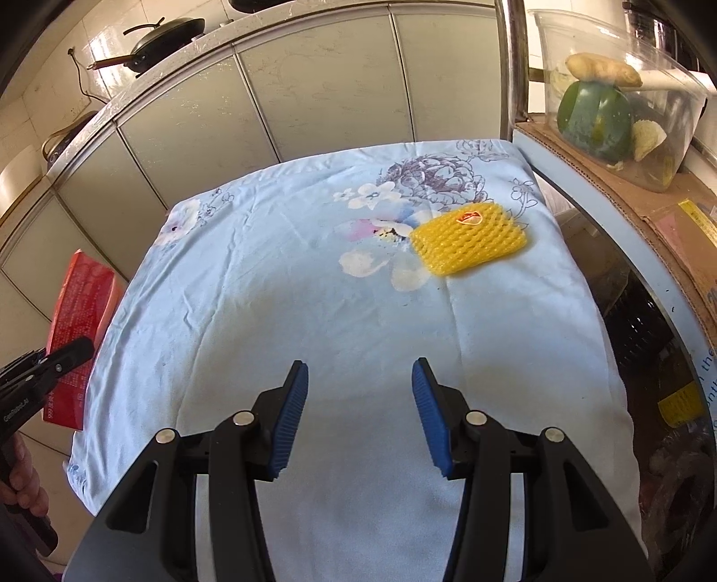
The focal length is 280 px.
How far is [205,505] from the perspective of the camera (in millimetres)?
119

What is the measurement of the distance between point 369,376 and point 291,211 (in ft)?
0.647

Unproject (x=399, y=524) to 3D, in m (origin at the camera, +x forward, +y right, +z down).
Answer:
(0.103, 0.020, 0.117)

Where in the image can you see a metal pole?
(515, 66)

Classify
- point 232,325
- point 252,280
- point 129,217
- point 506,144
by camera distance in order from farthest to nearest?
point 129,217, point 506,144, point 252,280, point 232,325

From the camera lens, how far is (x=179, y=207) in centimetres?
35.1

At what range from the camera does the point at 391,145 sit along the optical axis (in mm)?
296

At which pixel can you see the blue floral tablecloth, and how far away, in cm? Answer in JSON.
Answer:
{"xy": [313, 304], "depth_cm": 20.2}

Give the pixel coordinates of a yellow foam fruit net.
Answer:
(468, 244)

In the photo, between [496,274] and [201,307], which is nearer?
[496,274]

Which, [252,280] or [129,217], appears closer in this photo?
[252,280]

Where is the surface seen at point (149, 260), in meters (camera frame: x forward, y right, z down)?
(0.297, -0.291, -0.048)

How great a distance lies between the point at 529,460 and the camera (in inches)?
2.42

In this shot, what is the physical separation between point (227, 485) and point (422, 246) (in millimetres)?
184

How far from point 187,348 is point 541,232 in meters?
0.312

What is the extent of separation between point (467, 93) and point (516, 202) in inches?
26.72

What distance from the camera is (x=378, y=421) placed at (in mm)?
142

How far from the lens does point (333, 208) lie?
26.5 cm

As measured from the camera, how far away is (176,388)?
0.178 metres

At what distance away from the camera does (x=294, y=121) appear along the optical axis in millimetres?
609

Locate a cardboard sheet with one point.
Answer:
[627, 215]
